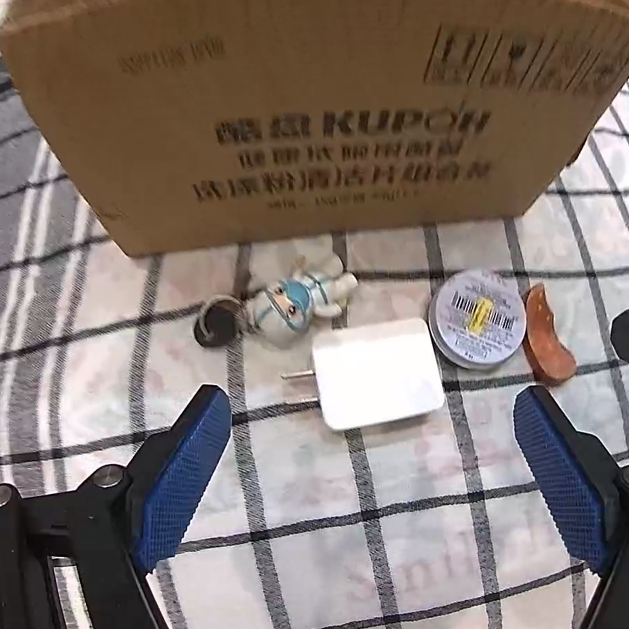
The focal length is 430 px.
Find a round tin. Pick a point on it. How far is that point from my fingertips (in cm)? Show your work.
Where the fingertips would meet: pixel (371, 389), depth ≈ 13.1 cm
Round tin: pixel (479, 315), depth ≈ 20.4 cm
Forward = object depth − fingertip depth = 20.4 − 13.1 = 7.3 cm
Right of the fingertips ≈ 5.3 cm
Down from the fingertips ≈ -1.7 cm
Total distance = √(forward² + right² + down²) = √(7.3² + 5.3² + (-1.7)²) = 9.2 cm
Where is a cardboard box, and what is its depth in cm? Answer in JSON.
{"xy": [263, 55], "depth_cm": 11.0}
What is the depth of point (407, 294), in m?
0.223
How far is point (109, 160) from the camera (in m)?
0.133
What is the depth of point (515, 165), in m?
0.189
